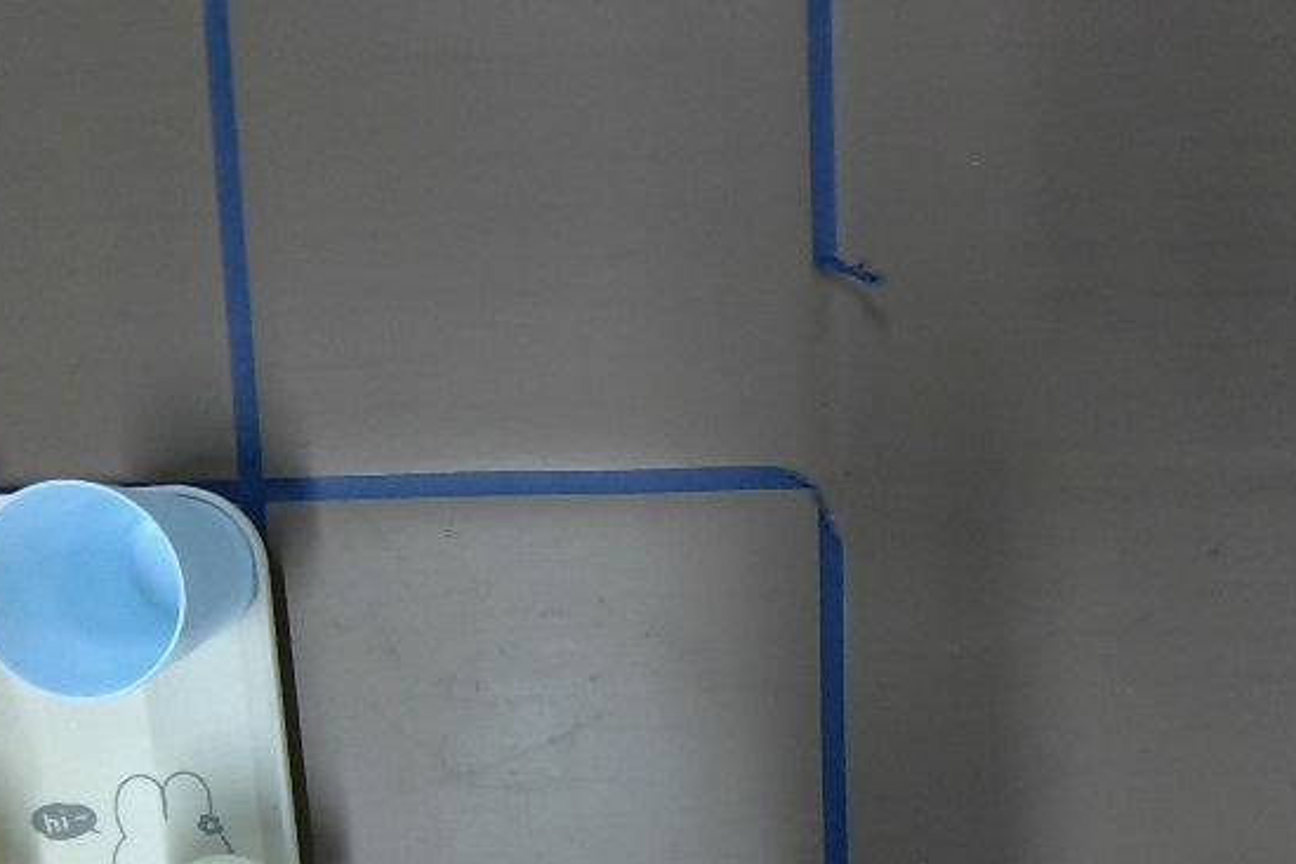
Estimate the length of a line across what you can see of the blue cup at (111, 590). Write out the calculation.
True size: about 7.9 cm
Edges: (111, 488), (111, 693)
Apparent size = 693 - 488 = 205 px
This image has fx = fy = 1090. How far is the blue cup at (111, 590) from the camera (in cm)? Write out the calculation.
Distance = focal length * true size / apparent size = 1090 * 7.9 / 205 = 42.0 cm
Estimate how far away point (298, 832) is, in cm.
47.5
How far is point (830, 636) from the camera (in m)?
0.461
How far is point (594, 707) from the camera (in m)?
0.466
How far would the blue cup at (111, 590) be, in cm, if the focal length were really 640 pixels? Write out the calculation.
Distance = focal length * true size / apparent size = 640 * 7.9 / 205 = 24.7 cm
